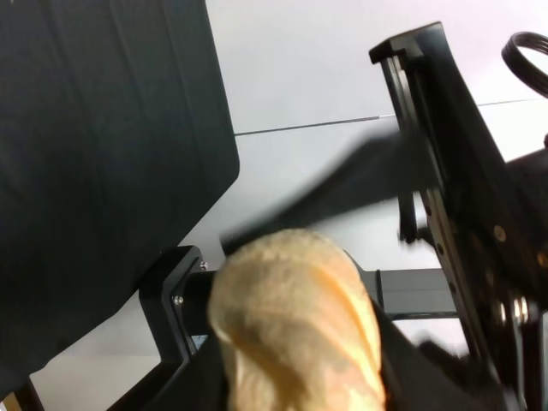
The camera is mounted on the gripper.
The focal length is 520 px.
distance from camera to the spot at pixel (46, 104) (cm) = 38.2
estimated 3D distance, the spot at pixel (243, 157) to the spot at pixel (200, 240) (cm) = 17.0
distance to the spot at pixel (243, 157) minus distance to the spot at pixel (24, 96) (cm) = 45.3
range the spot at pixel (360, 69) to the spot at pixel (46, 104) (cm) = 47.2
